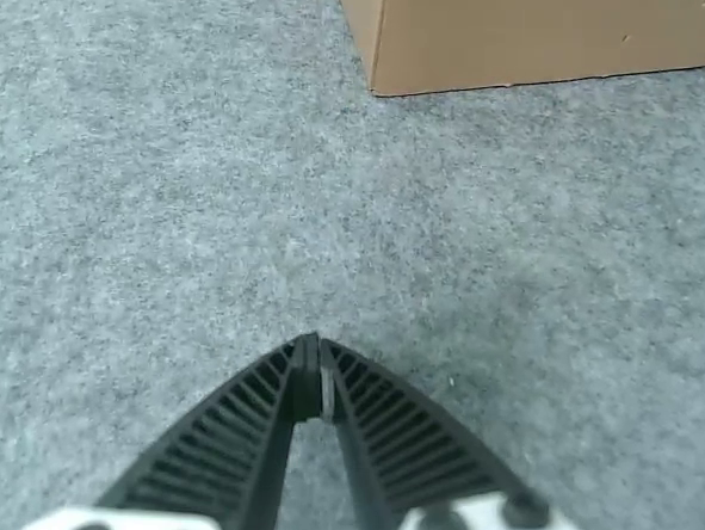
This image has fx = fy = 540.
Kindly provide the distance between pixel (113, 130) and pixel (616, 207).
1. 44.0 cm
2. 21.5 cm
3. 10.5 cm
2

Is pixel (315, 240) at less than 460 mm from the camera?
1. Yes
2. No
1

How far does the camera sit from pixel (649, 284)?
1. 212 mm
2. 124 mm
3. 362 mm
1

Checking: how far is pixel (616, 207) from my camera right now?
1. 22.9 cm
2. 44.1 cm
1

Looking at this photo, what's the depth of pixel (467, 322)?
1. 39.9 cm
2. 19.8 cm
2

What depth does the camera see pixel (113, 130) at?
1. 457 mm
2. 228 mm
2

